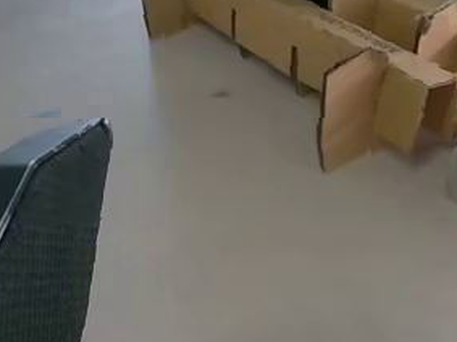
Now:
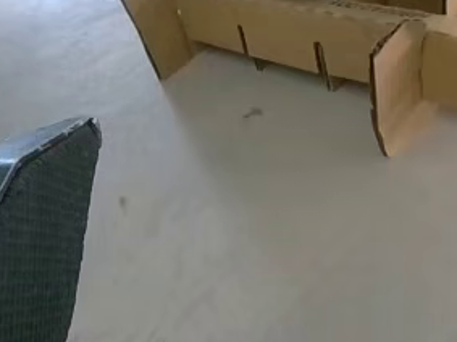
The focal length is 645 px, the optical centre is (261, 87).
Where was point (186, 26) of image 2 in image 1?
out of view
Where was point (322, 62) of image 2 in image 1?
[294, 66]
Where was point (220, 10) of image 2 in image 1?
out of view
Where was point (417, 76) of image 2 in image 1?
[370, 104]
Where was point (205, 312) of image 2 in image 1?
[105, 258]
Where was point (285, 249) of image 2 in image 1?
[196, 224]
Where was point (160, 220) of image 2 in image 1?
hidden
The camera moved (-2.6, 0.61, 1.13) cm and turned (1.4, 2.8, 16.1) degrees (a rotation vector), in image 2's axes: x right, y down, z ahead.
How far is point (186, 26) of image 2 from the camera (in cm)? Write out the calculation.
Same point in image 1: out of view, so can't triangulate
Depth by eye ≈ 31.8 cm
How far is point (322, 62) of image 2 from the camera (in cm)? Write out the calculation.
Same point in image 1: (294, 66)
Lens distortion: small
Without the rotation = (294, 66) rotated by (-1.4, -2.8, -16.1) degrees = (258, 78)
Shift in x = 258 − 322 = -64 px
Pixels from centre = 258 − 261 = -3 px
Depth = (focal length × move right − pixels from centre × move ahead) ÷ shift = (645 × (-2.6) − (-3) × 1.13) ÷ (-64) = (-1677 − (-3.39)) ÷ (-64) = -1673.61 ÷ (-64) = 26.2 cm
